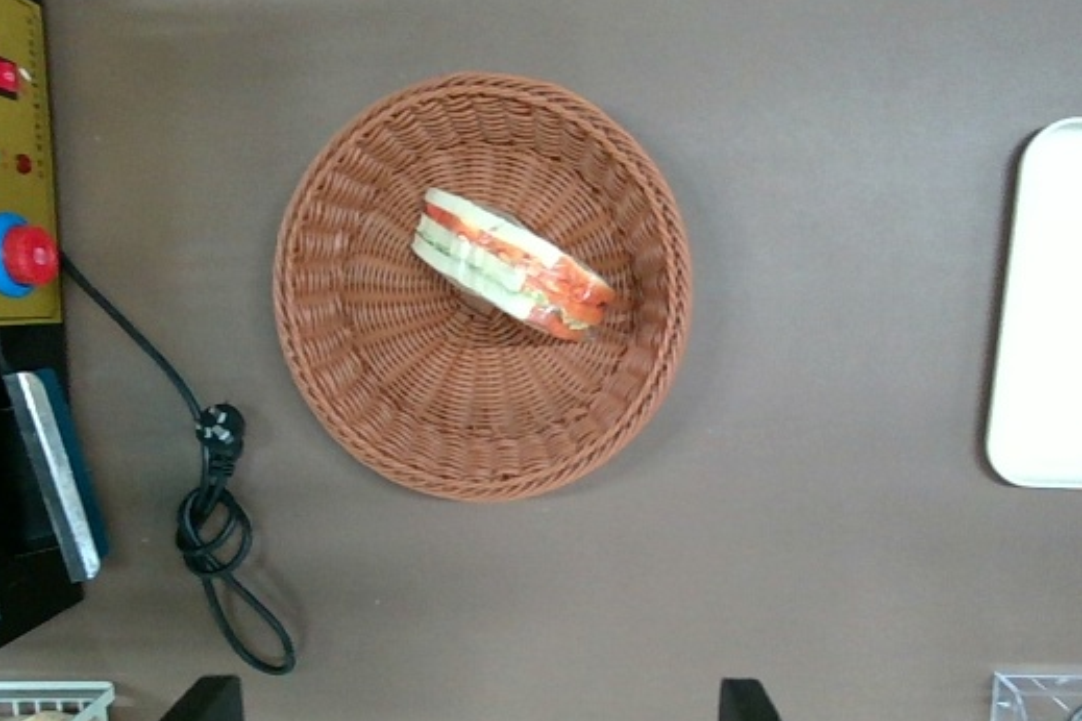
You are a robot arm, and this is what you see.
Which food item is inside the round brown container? A sandwich
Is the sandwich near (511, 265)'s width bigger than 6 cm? no
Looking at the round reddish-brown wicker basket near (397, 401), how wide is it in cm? 29.3
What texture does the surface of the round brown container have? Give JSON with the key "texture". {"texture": "woven"}
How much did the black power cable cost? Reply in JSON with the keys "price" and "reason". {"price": null, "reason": "The price can't be told from the photo."}
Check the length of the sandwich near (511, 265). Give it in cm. 14.5
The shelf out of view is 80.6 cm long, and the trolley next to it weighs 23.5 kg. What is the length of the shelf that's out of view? 80.6 cm
